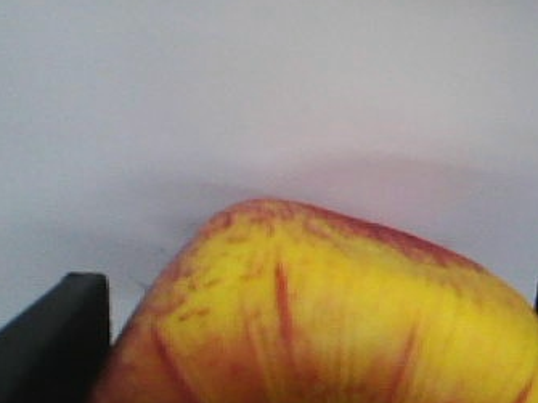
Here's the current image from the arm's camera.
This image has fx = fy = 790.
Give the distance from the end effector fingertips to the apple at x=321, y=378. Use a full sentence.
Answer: Measured at the fingertips, my distance to the apple at x=321, y=378 is 3.2 cm.
